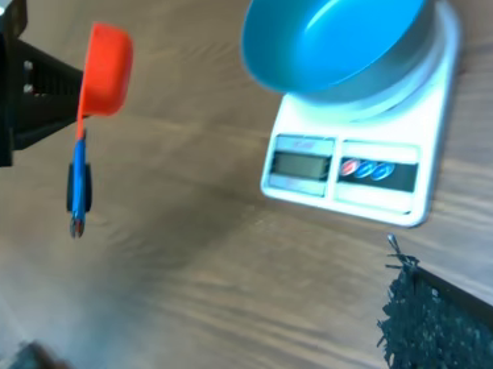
The approach-axis offset between the TCP and the blue bowl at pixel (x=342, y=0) is thirty-six centimetres.
To point right at the blue bowl, I need to shift fifteen centimetres right and one centimetre up.
The sideways correction needed to align the end effector with the white scale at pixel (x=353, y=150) is fourteen centimetres right.
The fingertips would draw even with the white scale after a forward move of twenty-six centimetres.
